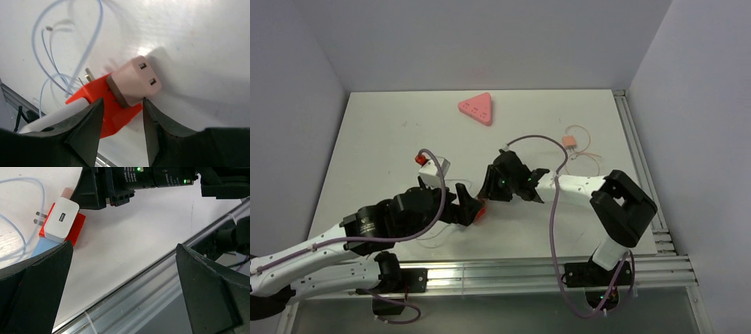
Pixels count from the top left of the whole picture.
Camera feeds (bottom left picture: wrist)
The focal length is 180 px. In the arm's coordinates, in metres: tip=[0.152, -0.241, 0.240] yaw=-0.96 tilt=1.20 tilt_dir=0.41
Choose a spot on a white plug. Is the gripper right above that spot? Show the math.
White plug: at (61, 220)
Spot straight below the gripper: (75, 261)
Gap right in the picture ≈ -0.043 m
Gap up in the picture ≈ 0.046 m
Picture right, in the arm's axes = (cos(yaw), sin(yaw)) = (cos(-0.96), sin(-0.96)) = (0.574, -0.819)
Picture up, in the arm's axes = (-sin(yaw), cos(yaw)) = (0.819, 0.574)
Move = gap right * picture right + gap up * picture up = -0.043 * (0.574, -0.819) + 0.046 * (0.819, 0.574) = (0.013, 0.062) m
New position = tip + move = (0.152, -0.241) + (0.013, 0.062) = (0.165, -0.179) m
Distance to move = sqrt(0.013^2 + 0.062^2) = 0.063 m
Lined up (within 0.02 m)? 0.063 >= 0.02, so no
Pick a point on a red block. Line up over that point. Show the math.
Red block: at (75, 234)
Spot straight below the gripper: (75, 261)
Gap right in the picture ≈ -0.014 m
Gap up in the picture ≈ 0.041 m
Picture right, in the arm's axes = (cos(yaw), sin(yaw)) = (cos(-0.96), sin(-0.96)) = (0.574, -0.819)
Picture up, in the arm's axes = (-sin(yaw), cos(yaw)) = (0.819, 0.574)
Move = gap right * picture right + gap up * picture up = -0.014 * (0.574, -0.819) + 0.041 * (0.819, 0.574) = (0.026, 0.035) m
New position = tip + move = (0.152, -0.241) + (0.026, 0.035) = (0.178, -0.206) m
Distance to move = sqrt(0.026^2 + 0.035^2) = 0.044 m
Lined up to begin with (within 0.02 m)? 0.044 >= 0.02, so no
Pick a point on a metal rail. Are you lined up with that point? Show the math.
Metal rail: at (145, 287)
Spot straight below the gripper: (75, 261)
Gap right in the picture ≈ 0.158 m
Gap up in the picture ≈ -0.052 m
Picture right, in the arm's axes = (cos(yaw), sin(yaw)) = (cos(-0.96), sin(-0.96)) = (0.574, -0.819)
Picture up, in the arm's axes = (-sin(yaw), cos(yaw)) = (0.819, 0.574)
Move = gap right * picture right + gap up * picture up = 0.158 * (0.574, -0.819) + (-0.052) * (0.819, 0.574) = (0.048, -0.159) m
New position = tip + move = (0.152, -0.241) + (0.048, -0.159) = (0.200, -0.400) m
Distance to move = sqrt(0.048^2 + (-0.159)^2) = 0.166 m
Lined up (within 0.02 m)? 0.166 >= 0.02, so no
